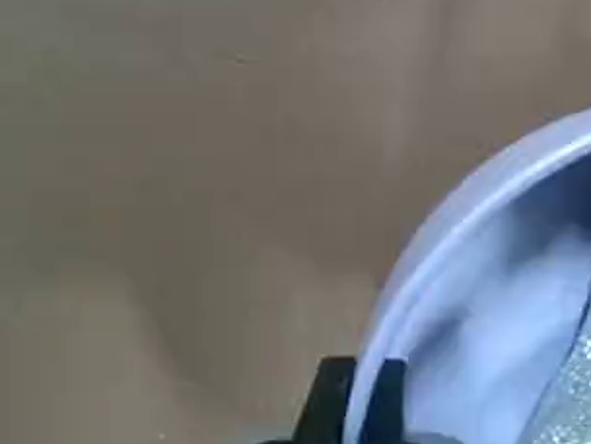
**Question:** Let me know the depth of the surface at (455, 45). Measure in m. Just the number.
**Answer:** 0.170

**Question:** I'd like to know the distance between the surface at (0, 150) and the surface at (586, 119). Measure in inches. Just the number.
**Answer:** 4.8

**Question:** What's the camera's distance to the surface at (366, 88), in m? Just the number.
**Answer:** 0.172

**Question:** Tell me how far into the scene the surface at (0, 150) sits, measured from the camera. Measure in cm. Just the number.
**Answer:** 17.0

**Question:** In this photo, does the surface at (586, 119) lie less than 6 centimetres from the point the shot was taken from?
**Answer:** nope

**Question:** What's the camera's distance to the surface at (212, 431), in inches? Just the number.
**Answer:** 7.8

